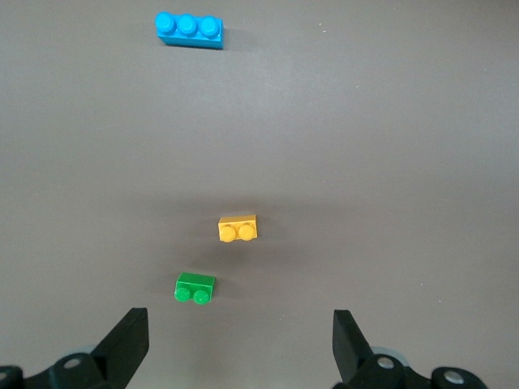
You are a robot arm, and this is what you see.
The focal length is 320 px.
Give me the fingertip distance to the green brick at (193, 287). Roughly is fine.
0.39 meters
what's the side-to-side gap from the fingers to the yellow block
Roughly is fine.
left: 0.03 meters
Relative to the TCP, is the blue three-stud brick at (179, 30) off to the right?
no
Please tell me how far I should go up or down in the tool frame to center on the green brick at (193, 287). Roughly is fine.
down: 0.12 meters
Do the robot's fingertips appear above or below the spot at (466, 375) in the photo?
above
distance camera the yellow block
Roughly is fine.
0.51 meters
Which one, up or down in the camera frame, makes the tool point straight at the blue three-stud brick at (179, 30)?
up
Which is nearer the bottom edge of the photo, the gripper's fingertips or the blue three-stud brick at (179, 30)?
the gripper's fingertips
